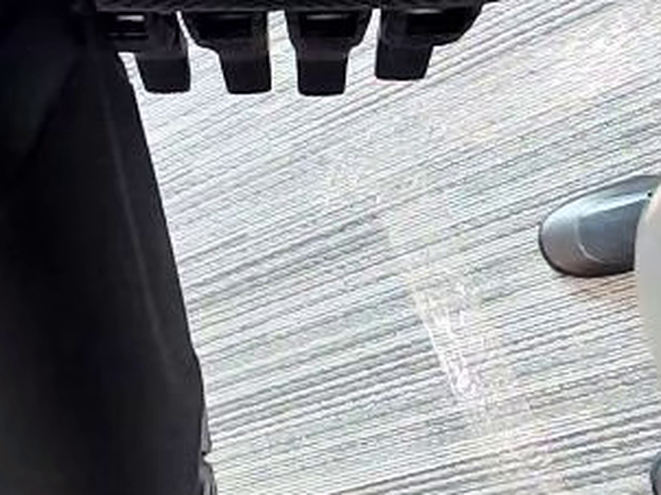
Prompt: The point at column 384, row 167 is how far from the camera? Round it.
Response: 24 in.

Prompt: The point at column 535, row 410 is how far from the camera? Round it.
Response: 24 in.

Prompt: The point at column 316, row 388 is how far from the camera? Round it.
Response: 25 in.

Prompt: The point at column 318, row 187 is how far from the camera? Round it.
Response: 24 in.

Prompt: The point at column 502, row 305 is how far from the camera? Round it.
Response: 23 in.

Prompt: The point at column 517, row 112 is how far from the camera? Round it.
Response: 22 in.

